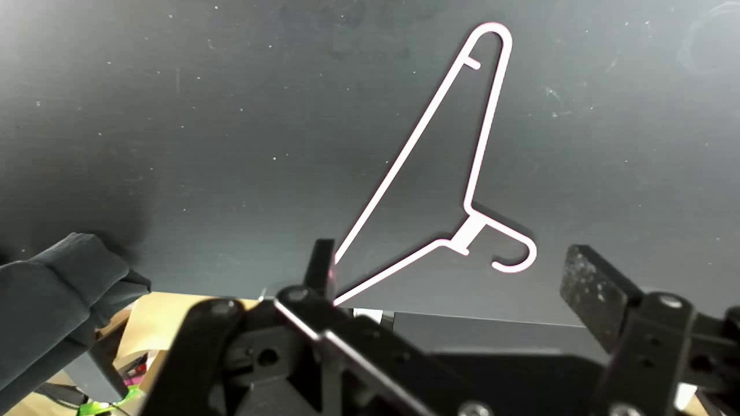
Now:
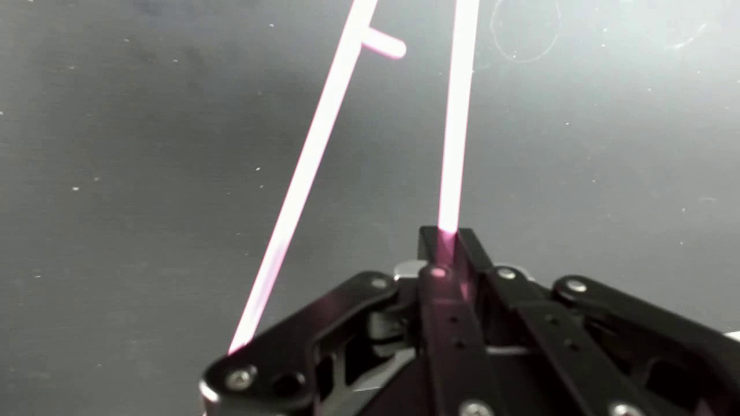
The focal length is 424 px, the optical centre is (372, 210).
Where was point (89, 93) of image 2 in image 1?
[294, 103]
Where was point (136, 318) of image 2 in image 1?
[296, 238]
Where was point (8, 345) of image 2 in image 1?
[224, 240]
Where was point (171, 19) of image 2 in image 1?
[350, 63]
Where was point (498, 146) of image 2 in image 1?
[565, 169]
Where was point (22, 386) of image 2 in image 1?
[227, 264]
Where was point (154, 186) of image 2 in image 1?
[321, 163]
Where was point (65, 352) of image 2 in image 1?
[253, 250]
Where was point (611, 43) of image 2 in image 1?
[678, 105]
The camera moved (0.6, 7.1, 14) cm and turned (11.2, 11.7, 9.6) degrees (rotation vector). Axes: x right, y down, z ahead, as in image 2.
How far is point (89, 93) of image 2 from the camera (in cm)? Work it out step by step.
Same point in image 1: (294, 103)
Lens distortion: small
With the camera's turn undone = (294, 103) rotated by (-11.2, -11.7, -9.6) degrees = (192, 206)
Shift in y = 206 − 93 = 113 px
Pixels from centre = 206 − 210 = -4 px
Depth = (focal length × move down − pixels from centre × move ahead) ÷ shift = (424 × 7.1 − (-4) × 14) ÷ 113 = (3010.4 − (-56)) ÷ 113 = 3066.4 ÷ 113 = 27.1 cm
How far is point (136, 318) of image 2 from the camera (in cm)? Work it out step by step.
Same point in image 1: (296, 238)
Lens distortion: small
With the camera's turn undone = (296, 238) rotated by (-11.2, -11.7, -9.6) degrees = (211, 349)
Shift in x = 211 − 136 = 75 px
Pixels from centre = 211 − 372 = -161 px
Depth = (focal length × move right − pixels from centre × move ahead) ÷ shift = (424 × 0.6 − (-161) × 14) ÷ 75 = (254.4 − (-2254)) ÷ 75 = 2508.4 ÷ 75 = 33.4 cm
